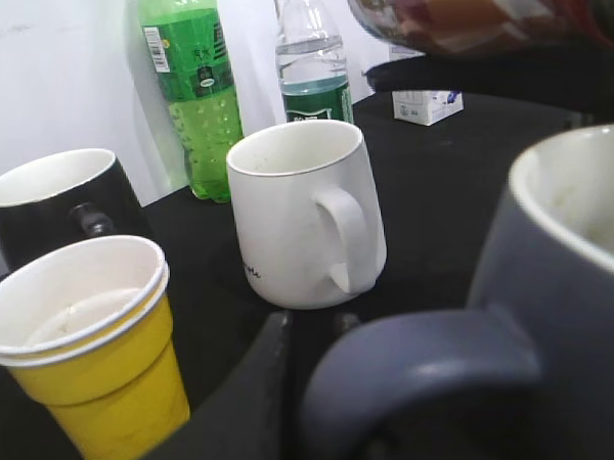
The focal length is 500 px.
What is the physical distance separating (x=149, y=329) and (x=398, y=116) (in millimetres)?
431

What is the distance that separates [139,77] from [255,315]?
257 millimetres

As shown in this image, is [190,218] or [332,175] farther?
[190,218]

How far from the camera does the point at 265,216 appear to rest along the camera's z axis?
269 millimetres

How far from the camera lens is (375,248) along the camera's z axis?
289mm

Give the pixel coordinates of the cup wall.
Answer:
(557, 294)

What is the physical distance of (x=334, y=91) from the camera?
1.371ft

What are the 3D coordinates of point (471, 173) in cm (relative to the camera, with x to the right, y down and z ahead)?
(13.3, -4.6, 40.9)

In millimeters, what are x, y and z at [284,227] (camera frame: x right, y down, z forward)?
(-12, -1, 268)

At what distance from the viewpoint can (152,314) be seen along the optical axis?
191mm

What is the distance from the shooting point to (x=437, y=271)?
30.4cm

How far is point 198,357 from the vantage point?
0.270 m

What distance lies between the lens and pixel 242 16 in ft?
1.621

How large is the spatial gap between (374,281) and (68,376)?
0.167 meters

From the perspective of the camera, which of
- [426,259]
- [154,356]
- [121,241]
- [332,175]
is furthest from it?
[426,259]

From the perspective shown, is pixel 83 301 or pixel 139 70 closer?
pixel 83 301

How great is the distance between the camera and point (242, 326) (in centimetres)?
28.5

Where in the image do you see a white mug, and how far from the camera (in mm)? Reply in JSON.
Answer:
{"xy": [301, 227], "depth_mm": 266}

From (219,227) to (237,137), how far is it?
84 mm
